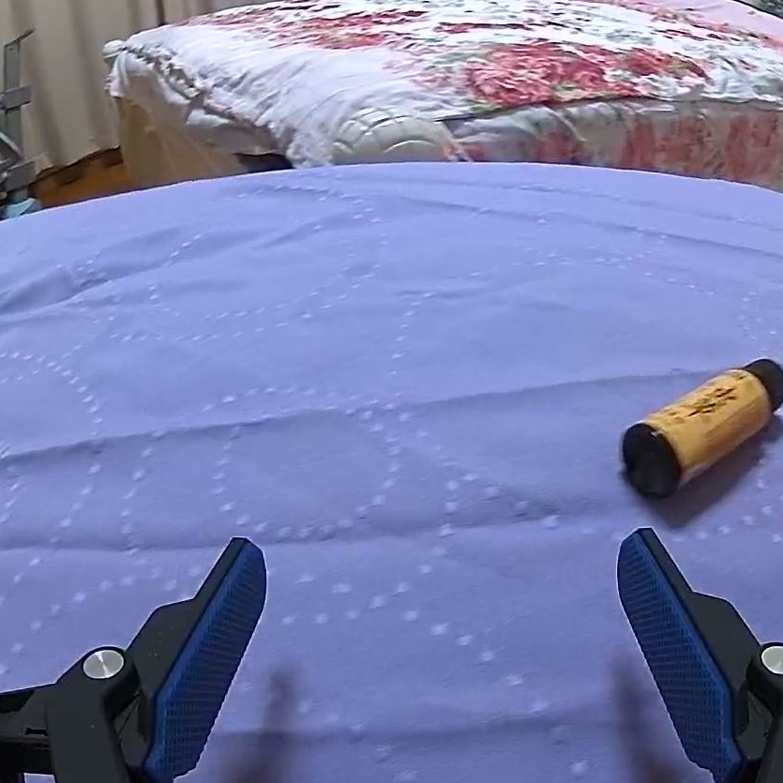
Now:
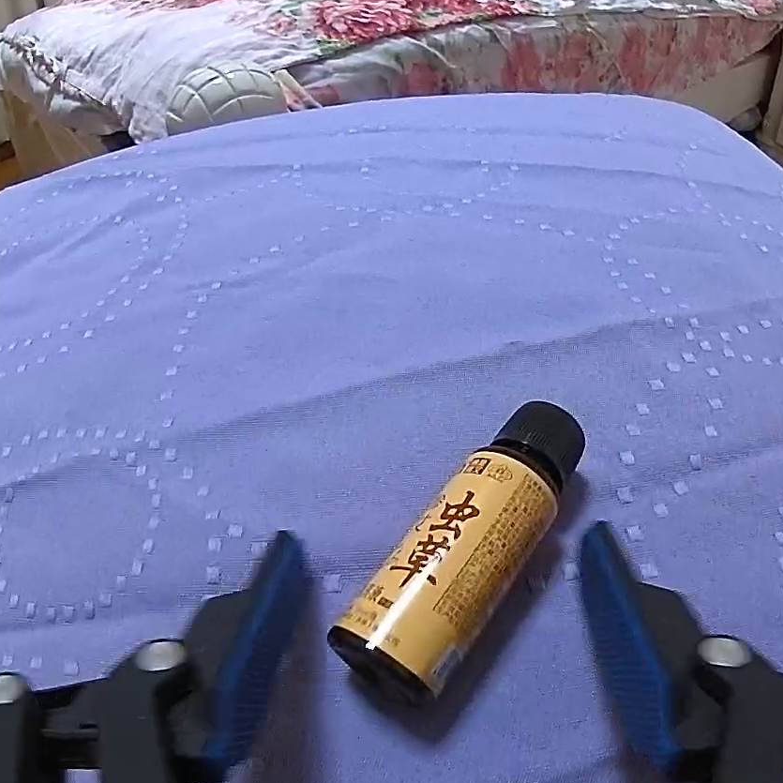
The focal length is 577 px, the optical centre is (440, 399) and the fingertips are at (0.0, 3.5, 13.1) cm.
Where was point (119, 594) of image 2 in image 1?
[361, 522]
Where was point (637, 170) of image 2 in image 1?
[760, 249]
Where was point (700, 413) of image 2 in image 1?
out of view
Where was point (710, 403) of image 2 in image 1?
out of view
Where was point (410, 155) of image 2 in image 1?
[579, 214]
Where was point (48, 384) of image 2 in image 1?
[268, 350]
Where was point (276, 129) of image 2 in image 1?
[456, 175]
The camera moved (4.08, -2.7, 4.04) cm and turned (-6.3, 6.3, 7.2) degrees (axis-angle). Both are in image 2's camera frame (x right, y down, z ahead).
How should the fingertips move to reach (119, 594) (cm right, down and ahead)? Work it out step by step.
Match in image 1: (361, 522)
Lens distortion: too large to triangulate
Depth ≈ 11.8 cm
Right of the camera ≈ -7.8 cm
Down from the camera ≈ 4.7 cm
From the fingertips = (right, down, depth) - fingertips = (-7.8, 4.7, 11.8) - (0.0, 3.5, 13.1) = (-7.8, 1.2, -1.3) cm
Would the fingertips close on that exact spot? no
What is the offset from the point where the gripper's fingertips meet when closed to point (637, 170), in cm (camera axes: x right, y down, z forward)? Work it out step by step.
Match in image 1: (760, 249)
Lens distortion: too large to triangulate
Depth ≈ 24.0 cm
Right of the camera ≈ 9.1 cm
Down from the camera ≈ -10.6 cm
From the fingertips = (right, down, depth) - fingertips = (9.1, -10.6, 24.0) - (0.0, 3.5, 13.1) = (9.1, -14.1, 10.9) cm
Would the fingertips close on that exact spot? no
